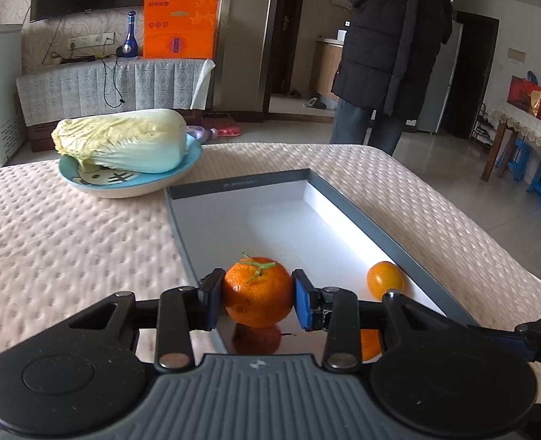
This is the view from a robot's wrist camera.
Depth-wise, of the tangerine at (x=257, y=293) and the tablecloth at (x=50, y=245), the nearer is the tangerine.
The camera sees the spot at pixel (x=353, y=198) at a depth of 387 millimetres.
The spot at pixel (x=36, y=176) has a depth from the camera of 313 millimetres.
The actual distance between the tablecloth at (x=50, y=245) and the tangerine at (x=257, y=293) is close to 242 millimetres.
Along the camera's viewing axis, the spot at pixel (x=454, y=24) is 2135 millimetres out.
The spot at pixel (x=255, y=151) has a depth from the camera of 470 millimetres.
